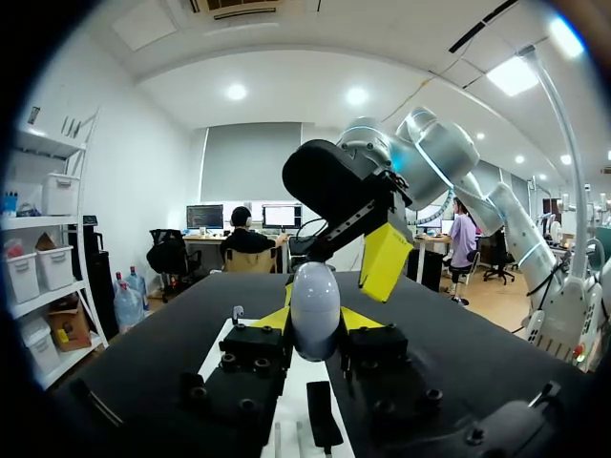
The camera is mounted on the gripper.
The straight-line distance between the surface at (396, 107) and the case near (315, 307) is 284 cm.
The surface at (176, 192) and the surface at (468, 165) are 313 cm apart.
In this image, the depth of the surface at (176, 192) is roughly 237 cm.
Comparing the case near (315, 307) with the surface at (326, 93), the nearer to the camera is the case near (315, 307).
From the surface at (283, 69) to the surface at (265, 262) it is 191 cm.
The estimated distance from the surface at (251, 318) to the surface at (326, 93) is 245 cm.
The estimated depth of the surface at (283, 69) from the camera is 150 cm.
